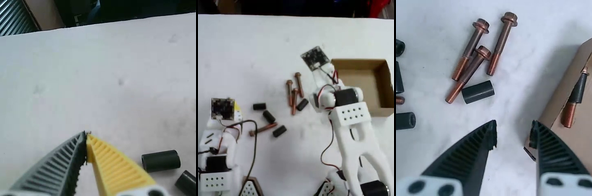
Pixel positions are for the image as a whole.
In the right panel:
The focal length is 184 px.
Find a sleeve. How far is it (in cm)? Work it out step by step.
Position in the image: (478, 92)
Opposite edges: (463, 97), (492, 87)
Span in pixels = √((492 - 463)² + (97 - 87)²) = 31 px
Real span ≈ 3.5 cm
Distance = focal length · real span / span in pixels = 184 · 3.5 / 31 = 20.8 cm
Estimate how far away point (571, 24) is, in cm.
23.7
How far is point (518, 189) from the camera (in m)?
0.226
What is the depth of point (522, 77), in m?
0.227
